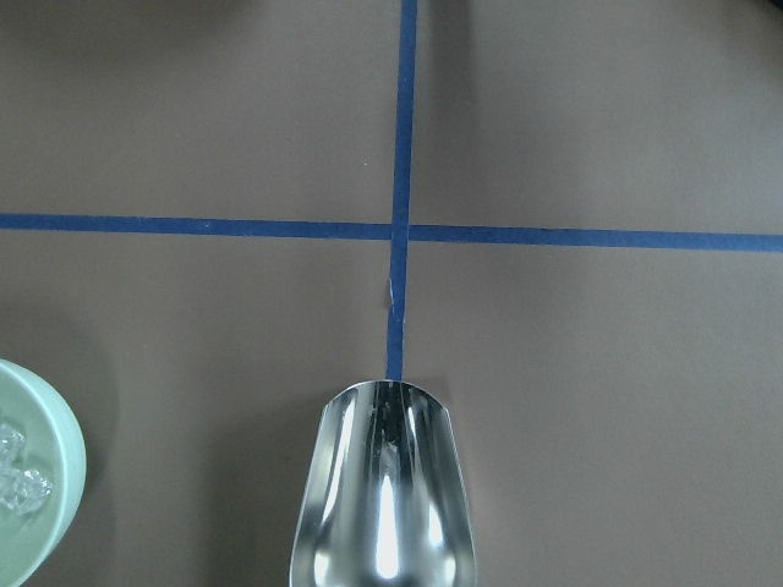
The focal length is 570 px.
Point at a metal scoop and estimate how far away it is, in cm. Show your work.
Position in the image: (384, 522)
Edge pixels: (307, 483), (461, 483)
Size in the image = 461 - 307 = 154 px
True size ≈ 8.7 cm
Depth = focal length * true size / size in the image = 570 * 8.7 / 154 = 32.2 cm
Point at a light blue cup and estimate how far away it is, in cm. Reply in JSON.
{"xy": [33, 409], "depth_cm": 33.8}
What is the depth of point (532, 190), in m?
0.341
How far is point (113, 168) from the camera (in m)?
0.353
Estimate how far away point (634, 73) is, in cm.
34.3
